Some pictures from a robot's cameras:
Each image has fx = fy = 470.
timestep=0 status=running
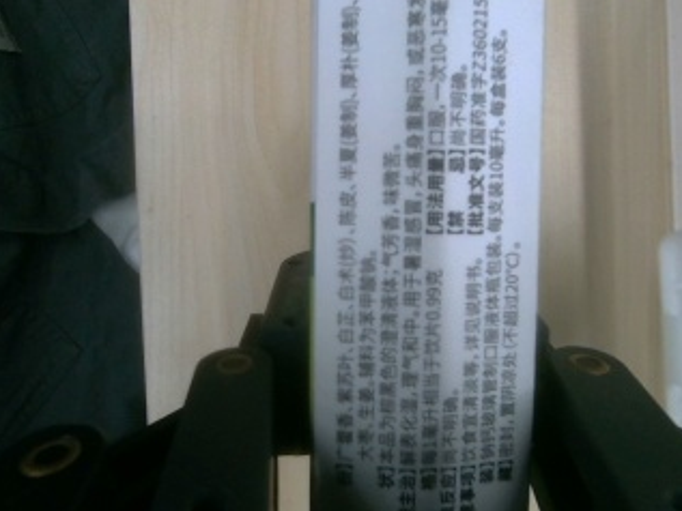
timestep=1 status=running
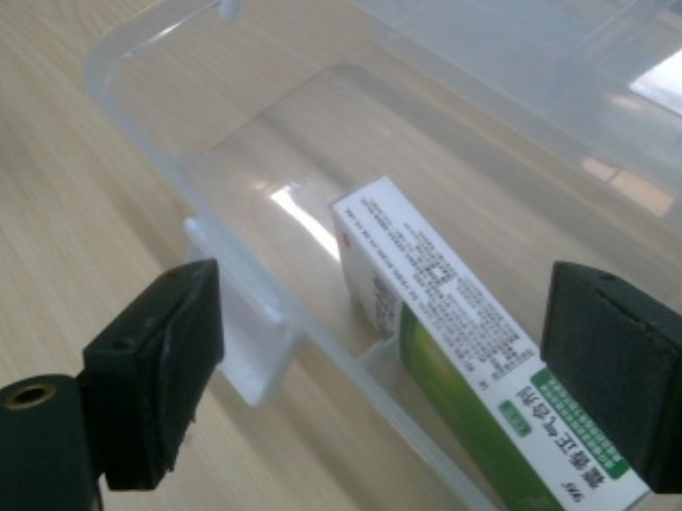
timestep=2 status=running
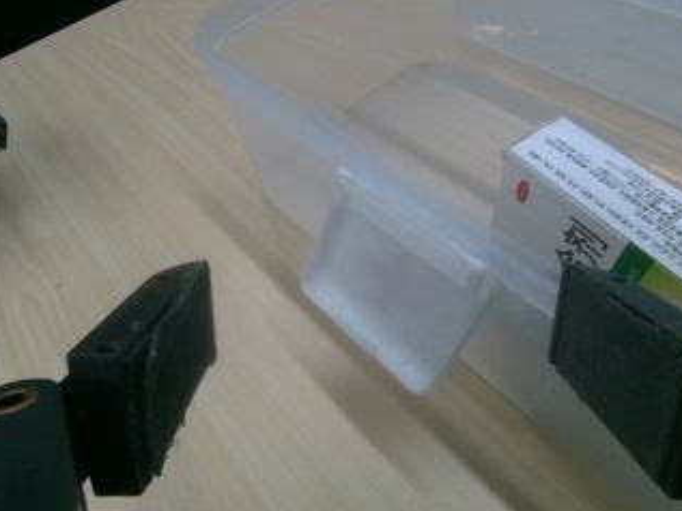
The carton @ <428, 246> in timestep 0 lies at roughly 6 cm from the camera.
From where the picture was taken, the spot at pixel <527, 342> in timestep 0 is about 7 cm away.
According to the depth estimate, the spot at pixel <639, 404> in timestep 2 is 7 cm from the camera.
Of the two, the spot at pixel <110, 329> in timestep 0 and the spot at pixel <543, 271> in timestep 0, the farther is the spot at pixel <110, 329> in timestep 0.
